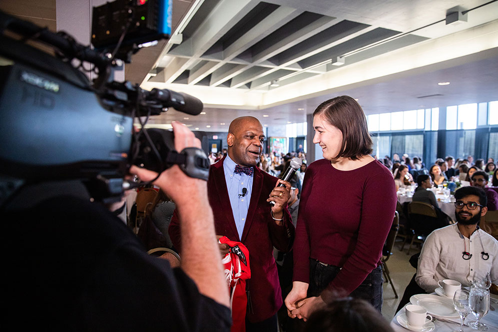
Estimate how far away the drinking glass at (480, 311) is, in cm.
144.4
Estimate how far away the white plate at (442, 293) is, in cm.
181.2
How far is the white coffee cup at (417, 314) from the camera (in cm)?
145.0
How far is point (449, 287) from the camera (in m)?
1.759
